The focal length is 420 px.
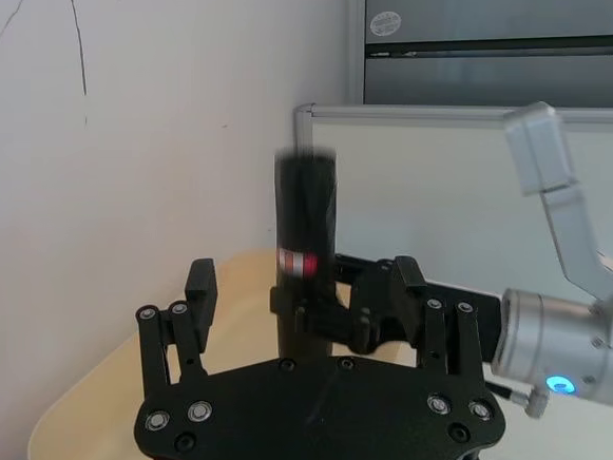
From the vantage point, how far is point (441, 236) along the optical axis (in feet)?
2.613

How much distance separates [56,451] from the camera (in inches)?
12.64

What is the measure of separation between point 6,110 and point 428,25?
0.908 m

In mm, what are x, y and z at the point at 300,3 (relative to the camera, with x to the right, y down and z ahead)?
(-12, -411, 757)

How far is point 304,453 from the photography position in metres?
0.089

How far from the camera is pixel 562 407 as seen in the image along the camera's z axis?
1.373 feet

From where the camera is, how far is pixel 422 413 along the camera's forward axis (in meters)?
0.098

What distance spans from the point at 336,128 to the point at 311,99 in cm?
11.6

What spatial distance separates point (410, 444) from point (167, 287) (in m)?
0.503

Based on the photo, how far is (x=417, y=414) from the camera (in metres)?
0.098

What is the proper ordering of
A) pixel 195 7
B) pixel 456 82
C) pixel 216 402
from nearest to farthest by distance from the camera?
pixel 216 402 < pixel 195 7 < pixel 456 82

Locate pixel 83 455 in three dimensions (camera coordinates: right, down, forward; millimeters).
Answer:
(-190, 193, 347)

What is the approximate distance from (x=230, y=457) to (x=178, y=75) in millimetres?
502

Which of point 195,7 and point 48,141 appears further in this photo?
point 195,7

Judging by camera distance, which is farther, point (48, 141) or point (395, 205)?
point (395, 205)

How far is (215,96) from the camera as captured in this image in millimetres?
579

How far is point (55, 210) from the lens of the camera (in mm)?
387
